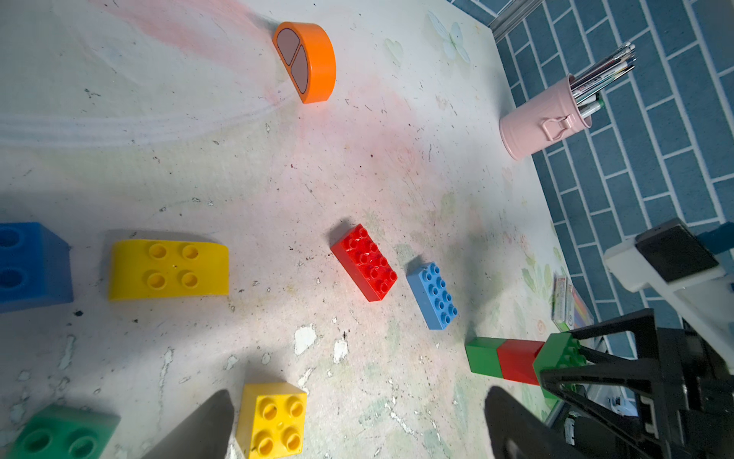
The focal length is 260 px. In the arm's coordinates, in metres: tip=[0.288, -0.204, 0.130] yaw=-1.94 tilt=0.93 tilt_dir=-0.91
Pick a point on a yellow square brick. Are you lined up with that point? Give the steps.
Yellow square brick: at (272, 419)
Going straight down, the gripper lands at: (265, 360)
Gap right in the picture ≈ -0.006 m, after correcting for the viewing angle (in raw pixels, the point is right of the landing spot)
Gap up in the picture ≈ -0.025 m
Picture right, in the arm's axes = (cos(yaw), sin(yaw)) = (cos(-1.94), sin(-1.94)) = (-0.361, -0.933)
Picture up, in the arm's axes = (-sin(yaw), cos(yaw)) = (0.933, -0.361)
Move = gap right × picture right + gap up × picture up = -0.006 × (-0.361, -0.933) + (-0.025) × (0.933, -0.361) = (-0.021, 0.015) m
Goal = tip + move = (0.288, -0.204) + (-0.021, 0.015) = (0.267, -0.189) m
Distance to move = √((-0.021)² + 0.015²) = 0.026 m
Lined up (within 0.02 m)? 0.026 ≥ 0.02, so no
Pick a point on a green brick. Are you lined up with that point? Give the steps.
Green brick: at (59, 433)
Going straight down, the gripper lands at: (265, 360)
Gap right in the picture ≈ -0.097 m
Gap up in the picture ≈ -0.021 m
Picture right, in the arm's axes = (cos(yaw), sin(yaw)) = (cos(-1.94), sin(-1.94)) = (-0.361, -0.933)
Picture up, in the arm's axes = (-sin(yaw), cos(yaw)) = (0.933, -0.361)
Move = gap right × picture right + gap up × picture up = -0.097 × (-0.361, -0.933) + (-0.021) × (0.933, -0.361) = (0.015, 0.098) m
Goal = tip + move = (0.288, -0.204) + (0.015, 0.098) = (0.303, -0.106) m
Distance to move = √(0.015² + 0.098²) = 0.099 m
Lined up (within 0.02 m)? 0.099 ≥ 0.02, so no
